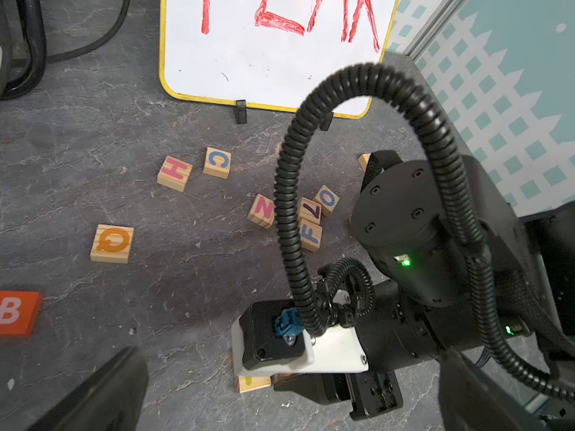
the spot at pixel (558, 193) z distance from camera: 0.608 m
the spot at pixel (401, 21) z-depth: 0.748 m
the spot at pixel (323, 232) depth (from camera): 0.408 m
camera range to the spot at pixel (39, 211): 0.279 m
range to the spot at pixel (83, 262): 0.277 m
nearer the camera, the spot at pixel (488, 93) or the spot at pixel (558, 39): The spot at pixel (558, 39)
